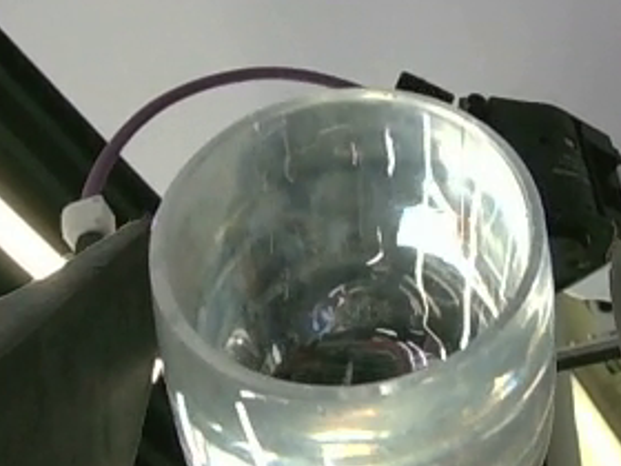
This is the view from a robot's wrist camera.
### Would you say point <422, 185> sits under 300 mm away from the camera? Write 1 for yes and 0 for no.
1

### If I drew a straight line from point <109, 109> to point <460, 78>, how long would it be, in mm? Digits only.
333

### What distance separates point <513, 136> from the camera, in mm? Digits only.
385

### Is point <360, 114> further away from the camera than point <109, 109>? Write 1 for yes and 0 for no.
0

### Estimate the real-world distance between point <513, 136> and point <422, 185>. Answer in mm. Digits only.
246

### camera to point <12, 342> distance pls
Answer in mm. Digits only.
98

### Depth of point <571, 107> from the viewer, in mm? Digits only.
759

